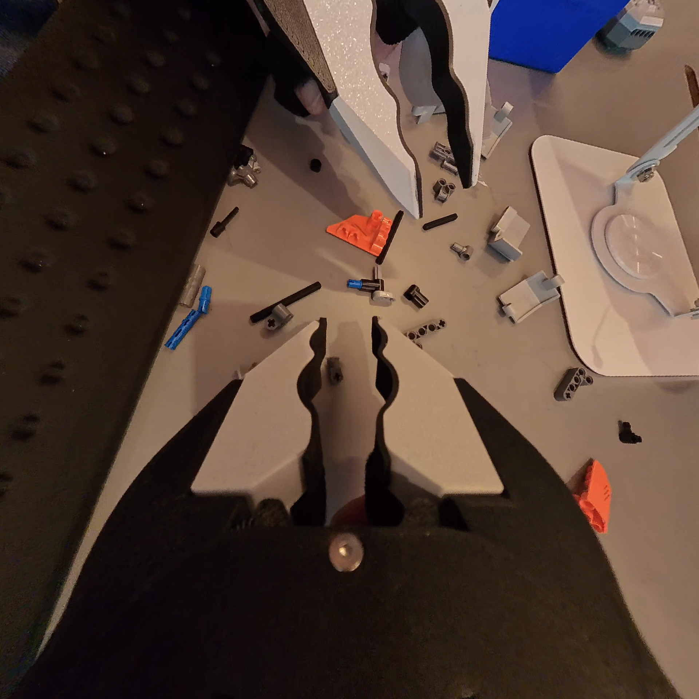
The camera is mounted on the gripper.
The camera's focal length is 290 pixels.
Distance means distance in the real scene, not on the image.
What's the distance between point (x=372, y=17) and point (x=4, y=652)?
about 267 mm
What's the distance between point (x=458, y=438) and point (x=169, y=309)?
about 145 mm
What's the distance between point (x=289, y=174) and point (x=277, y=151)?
about 19 mm
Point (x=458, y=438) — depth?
about 74 mm
